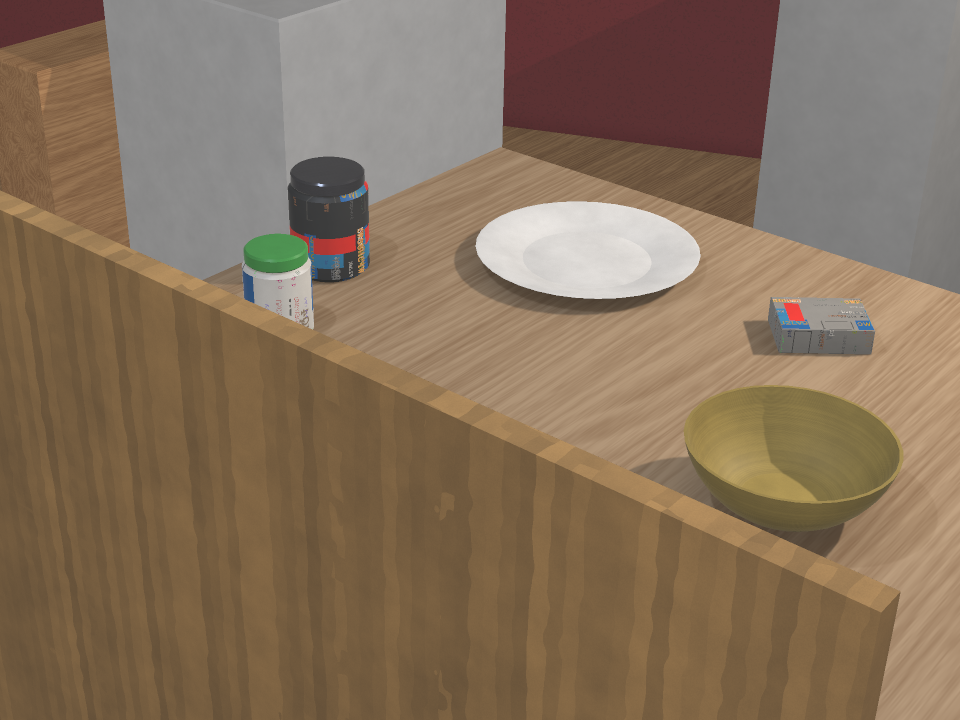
Pixel (277, 219) sits 2.51 m from the camera.
distance from the bowl at pixel (791, 455) to the jar at pixel (331, 216) is roughly 0.56 m
In the comparison between the bowl at pixel (791, 455) and the jar at pixel (331, 216), the closer to the camera is the bowl.
Of pixel (57, 650) and pixel (917, 368), the one nearer the lens is pixel (57, 650).
Straight-line distance, the box at pixel (820, 325) to pixel (879, 422): 0.24 m.
From pixel (277, 219) to pixel (57, 650) it is 1.34 m.
